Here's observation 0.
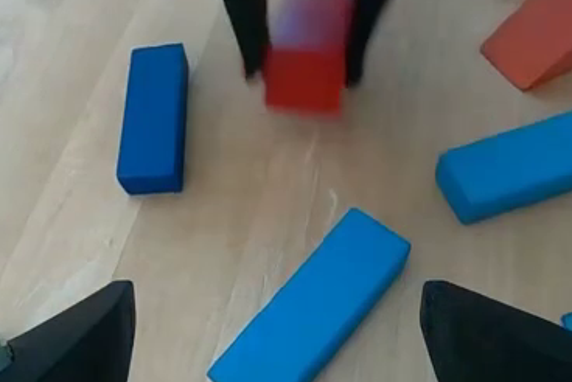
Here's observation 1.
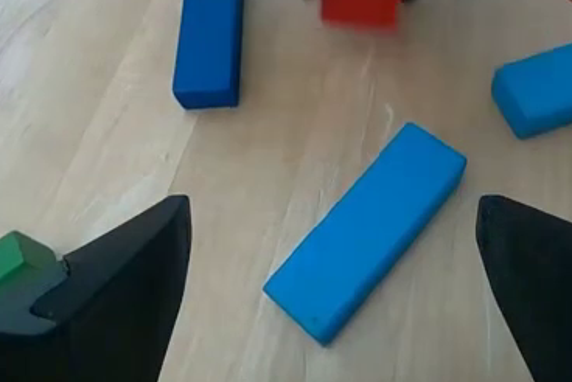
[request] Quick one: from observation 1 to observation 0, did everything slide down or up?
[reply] down
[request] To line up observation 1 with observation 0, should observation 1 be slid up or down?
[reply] down
